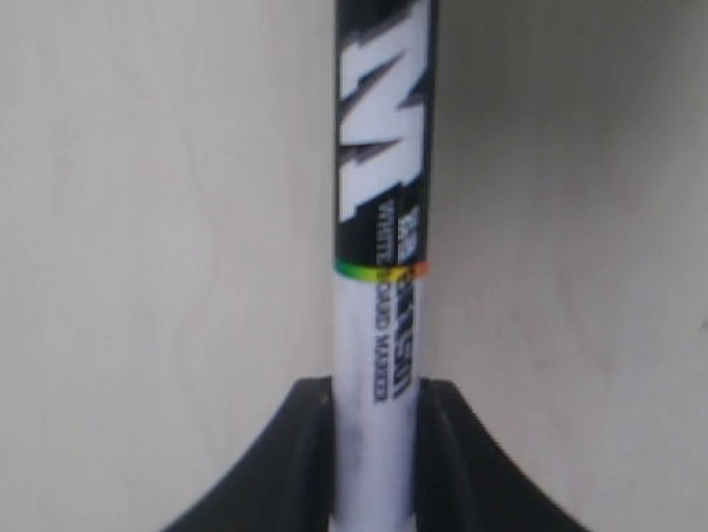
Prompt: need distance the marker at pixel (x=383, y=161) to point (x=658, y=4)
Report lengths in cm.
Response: It's about 5.6 cm.

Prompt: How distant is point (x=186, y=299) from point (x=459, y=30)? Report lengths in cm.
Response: It's about 7.4 cm.

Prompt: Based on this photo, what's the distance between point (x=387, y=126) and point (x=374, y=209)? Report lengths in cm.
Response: Just about 1.1 cm.

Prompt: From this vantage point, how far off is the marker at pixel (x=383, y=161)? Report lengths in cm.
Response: About 8.7 cm from the camera.

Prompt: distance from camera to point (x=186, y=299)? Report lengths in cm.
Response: The depth is 13.6 cm.

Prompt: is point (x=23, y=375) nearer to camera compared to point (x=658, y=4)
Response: no

